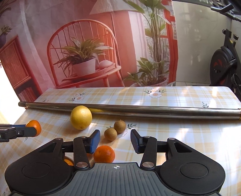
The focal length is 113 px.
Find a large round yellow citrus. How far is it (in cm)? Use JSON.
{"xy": [81, 117], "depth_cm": 24.8}
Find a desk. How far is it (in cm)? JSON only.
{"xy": [180, 135], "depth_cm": 20.0}
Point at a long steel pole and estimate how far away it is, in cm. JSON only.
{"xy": [135, 110], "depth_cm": 25.7}
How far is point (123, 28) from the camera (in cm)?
54.9
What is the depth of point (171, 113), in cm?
22.8
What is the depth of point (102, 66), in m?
0.647
